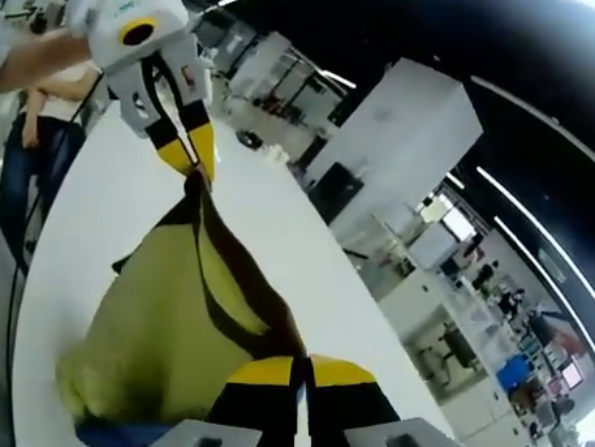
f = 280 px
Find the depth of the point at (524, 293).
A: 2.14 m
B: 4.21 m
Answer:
B
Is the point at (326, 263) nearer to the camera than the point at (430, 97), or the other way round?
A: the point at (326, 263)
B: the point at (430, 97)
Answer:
A
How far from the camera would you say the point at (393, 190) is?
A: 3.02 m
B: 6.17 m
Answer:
A
